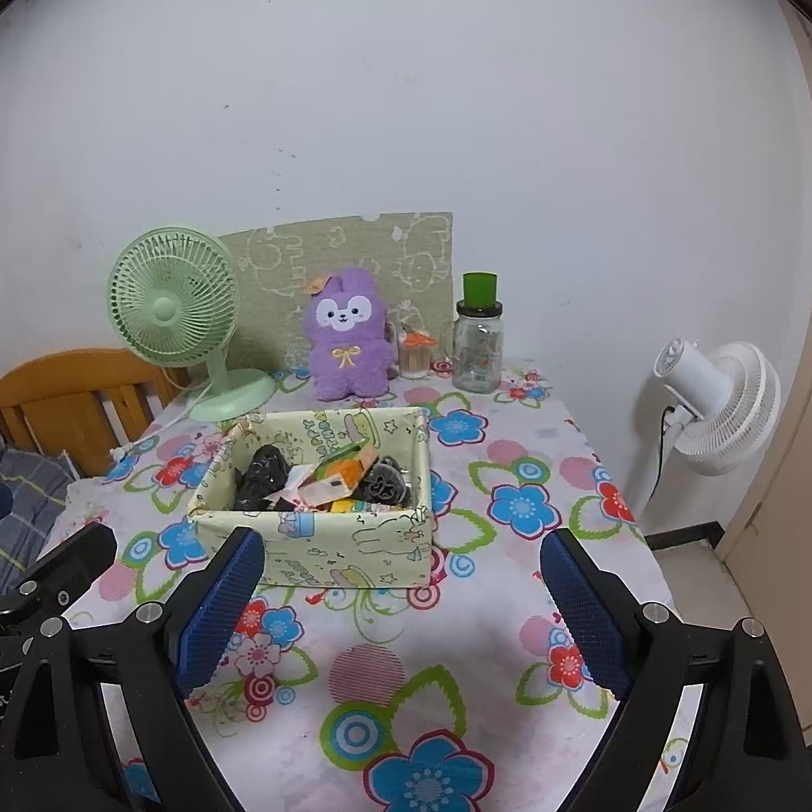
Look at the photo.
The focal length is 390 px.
<question>If the white fan at pixel (728,393) tows the green cap at pixel (478,286) behind it, which way is the pair heading in the image, right or left?
A) left
B) right</question>
<answer>B</answer>
<question>To widen the gap between the purple plush toy and the green desk fan at pixel (173,300) by moving only the purple plush toy, should it be shoved left or right in the image?
A) left
B) right</question>
<answer>B</answer>
<question>From the camera's view, is the claim 'the purple plush toy is not left of the green cap at pixel (478,286)' mistaken?
A) no
B) yes</question>
<answer>B</answer>
<question>Sliding the white fan at pixel (728,393) straight sideways in the image until it meets the green desk fan at pixel (173,300), which direction would it travel: left or right?
A) right
B) left</question>
<answer>B</answer>
